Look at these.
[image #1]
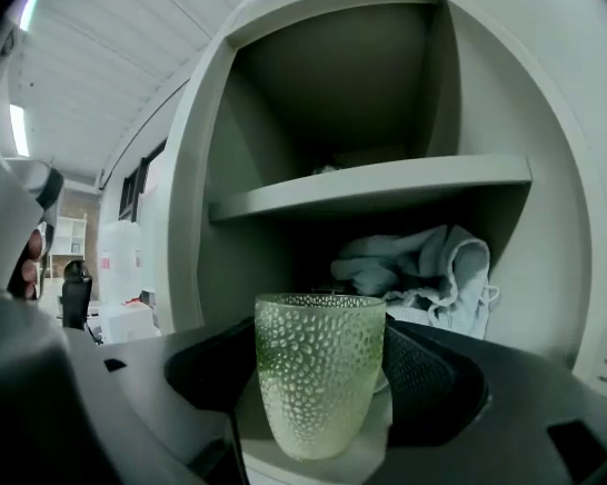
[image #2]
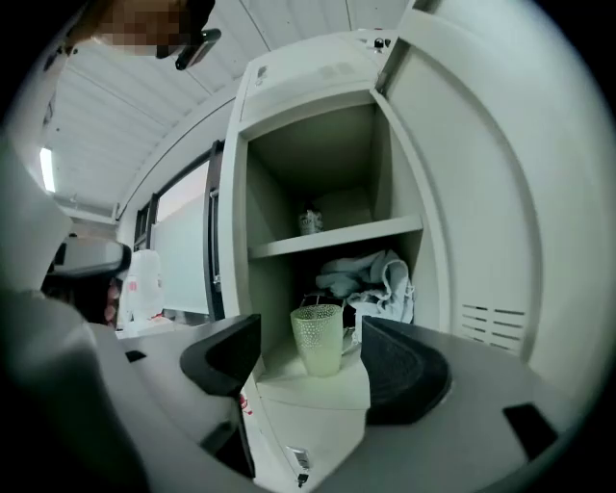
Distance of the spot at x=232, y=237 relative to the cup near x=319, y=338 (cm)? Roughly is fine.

18

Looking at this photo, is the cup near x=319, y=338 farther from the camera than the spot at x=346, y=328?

no

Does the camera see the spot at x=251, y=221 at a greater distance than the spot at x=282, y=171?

no

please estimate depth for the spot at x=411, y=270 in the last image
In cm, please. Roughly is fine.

23

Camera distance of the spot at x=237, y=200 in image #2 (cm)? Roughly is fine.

21

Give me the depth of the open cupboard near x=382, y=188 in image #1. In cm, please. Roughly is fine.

10

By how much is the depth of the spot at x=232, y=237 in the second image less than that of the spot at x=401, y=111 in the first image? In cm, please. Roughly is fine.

8

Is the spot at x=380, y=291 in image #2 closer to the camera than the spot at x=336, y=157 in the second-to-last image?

yes

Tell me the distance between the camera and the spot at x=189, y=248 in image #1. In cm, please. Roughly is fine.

11

